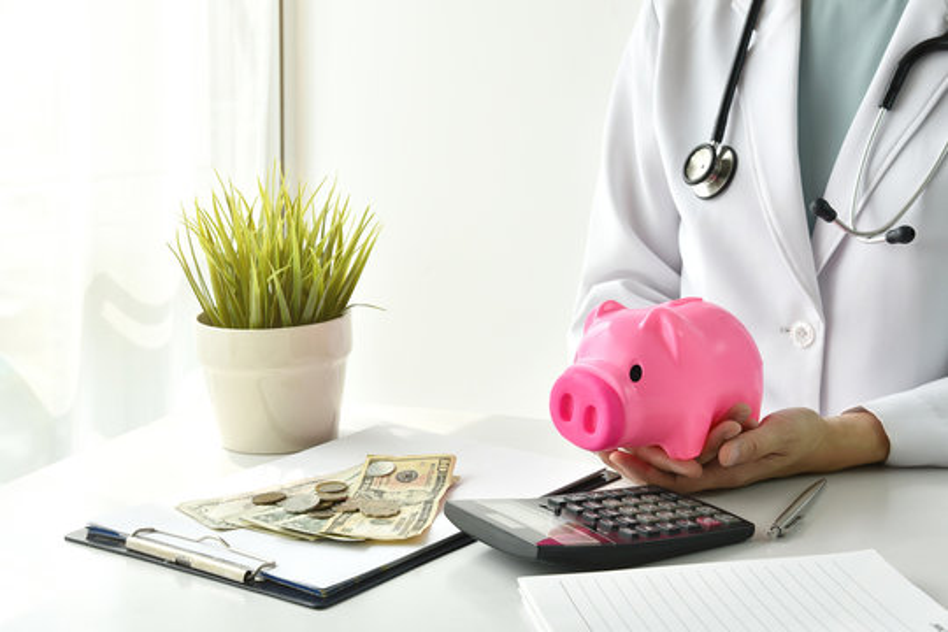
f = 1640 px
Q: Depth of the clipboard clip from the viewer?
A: 90.9 centimeters
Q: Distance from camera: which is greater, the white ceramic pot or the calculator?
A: The white ceramic pot
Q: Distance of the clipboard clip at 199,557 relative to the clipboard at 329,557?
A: 7.2 centimeters
